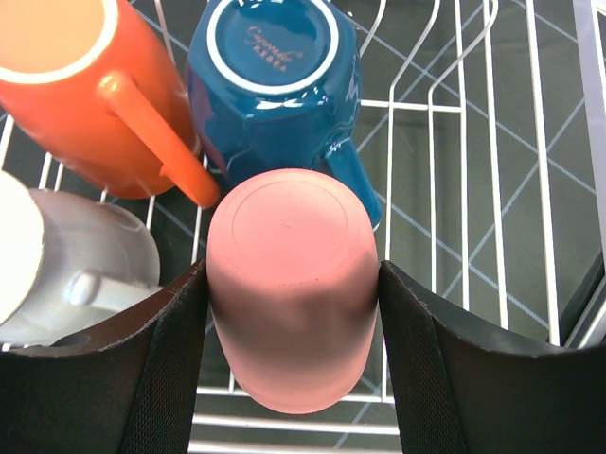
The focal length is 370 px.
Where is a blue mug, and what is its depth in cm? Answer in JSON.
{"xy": [275, 78], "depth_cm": 12.9}
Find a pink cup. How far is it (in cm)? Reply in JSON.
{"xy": [294, 262], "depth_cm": 11.1}
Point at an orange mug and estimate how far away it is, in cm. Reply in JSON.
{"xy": [91, 85], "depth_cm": 13.9}
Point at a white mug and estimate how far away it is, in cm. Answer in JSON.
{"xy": [80, 257], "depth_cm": 15.2}
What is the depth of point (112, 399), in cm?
6.6
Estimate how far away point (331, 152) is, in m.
0.16
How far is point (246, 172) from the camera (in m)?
0.16
